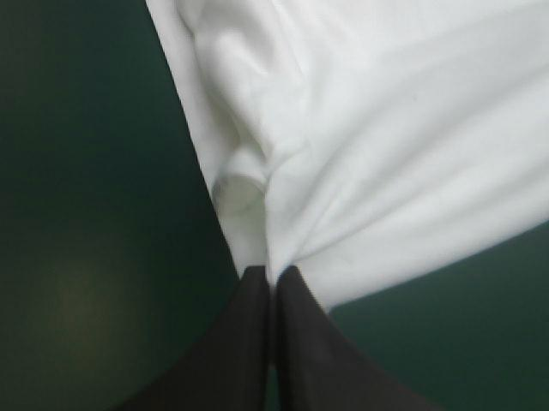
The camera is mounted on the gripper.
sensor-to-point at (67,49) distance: 25.0 centimeters
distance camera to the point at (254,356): 7.8 centimeters
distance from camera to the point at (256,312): 9.1 centimeters
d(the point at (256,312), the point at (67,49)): 22.4 centimeters
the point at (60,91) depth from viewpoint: 24.8 centimeters
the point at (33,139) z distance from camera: 24.6 centimeters
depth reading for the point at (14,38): 24.9 centimeters
